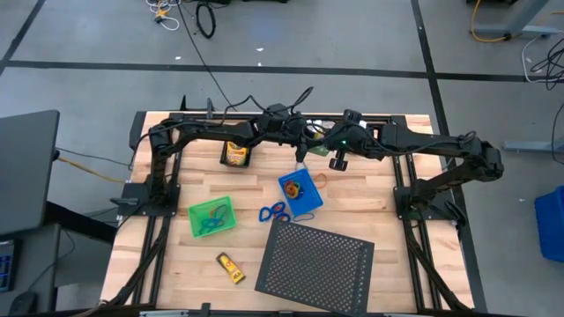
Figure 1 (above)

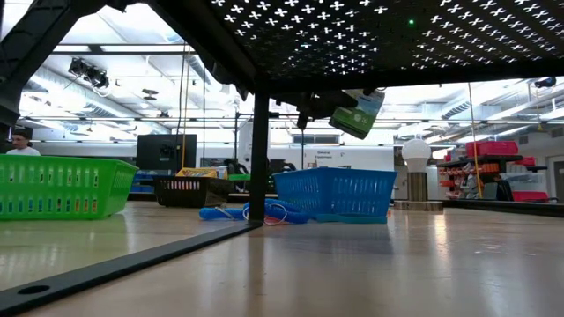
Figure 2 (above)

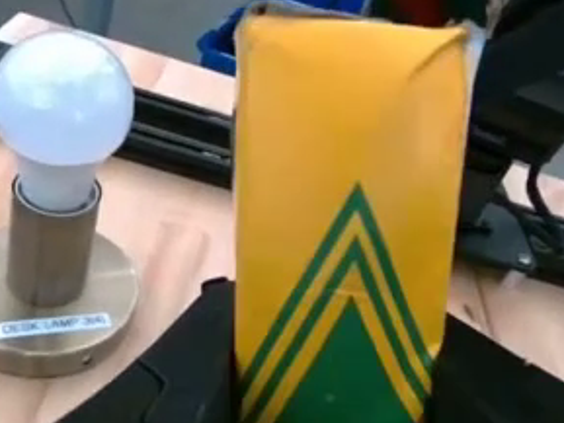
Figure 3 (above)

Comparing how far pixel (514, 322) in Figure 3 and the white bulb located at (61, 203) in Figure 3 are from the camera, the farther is pixel (514, 322) in Figure 3.
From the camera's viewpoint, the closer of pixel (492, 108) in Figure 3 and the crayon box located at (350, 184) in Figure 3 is the crayon box located at (350, 184) in Figure 3.
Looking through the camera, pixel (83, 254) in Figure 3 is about 0.306 m away.
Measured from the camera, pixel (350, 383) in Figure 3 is 0.077 m away.
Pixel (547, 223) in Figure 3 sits 0.510 m from the camera.
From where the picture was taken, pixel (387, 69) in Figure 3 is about 0.072 m away.
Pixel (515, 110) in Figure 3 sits 0.411 m from the camera.
